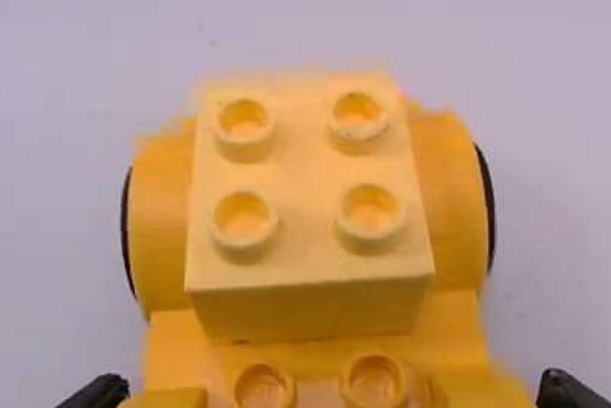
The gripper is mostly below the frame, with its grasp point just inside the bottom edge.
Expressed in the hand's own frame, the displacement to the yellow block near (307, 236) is 0 centimetres left, 3 centimetres up and 0 centimetres back.
